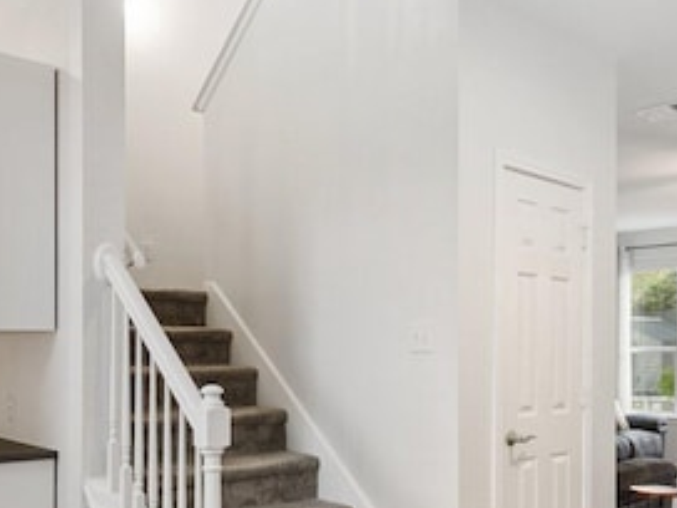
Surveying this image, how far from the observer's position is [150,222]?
15.4ft

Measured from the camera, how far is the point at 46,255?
9.94ft

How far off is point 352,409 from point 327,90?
142 centimetres

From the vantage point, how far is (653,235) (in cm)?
892

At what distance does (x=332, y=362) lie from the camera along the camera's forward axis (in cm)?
350

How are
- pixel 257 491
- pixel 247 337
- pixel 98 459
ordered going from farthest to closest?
pixel 247 337
pixel 257 491
pixel 98 459

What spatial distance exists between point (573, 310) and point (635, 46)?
1.28m

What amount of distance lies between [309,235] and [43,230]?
3.80 ft

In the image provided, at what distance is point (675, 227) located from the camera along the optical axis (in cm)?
868

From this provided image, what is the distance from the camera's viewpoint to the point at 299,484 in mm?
3441

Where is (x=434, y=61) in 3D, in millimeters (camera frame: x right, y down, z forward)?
(375, -723, 3159)

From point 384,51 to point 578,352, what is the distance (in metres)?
1.55

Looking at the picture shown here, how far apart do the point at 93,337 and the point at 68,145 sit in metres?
0.70

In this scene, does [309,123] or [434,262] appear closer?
[434,262]

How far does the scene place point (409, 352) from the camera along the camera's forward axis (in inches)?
123

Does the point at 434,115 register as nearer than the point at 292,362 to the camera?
Yes

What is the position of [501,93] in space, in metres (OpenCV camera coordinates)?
(0.65, -0.62, 3.24)

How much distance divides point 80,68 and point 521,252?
1784mm

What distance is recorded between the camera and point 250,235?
4.15 metres

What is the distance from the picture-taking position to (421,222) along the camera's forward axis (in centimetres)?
312

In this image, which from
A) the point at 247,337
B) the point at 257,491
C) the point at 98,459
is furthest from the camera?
the point at 247,337

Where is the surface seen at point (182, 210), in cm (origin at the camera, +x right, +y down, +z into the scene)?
(-87, -23, 466)

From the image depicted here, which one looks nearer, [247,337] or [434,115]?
[434,115]
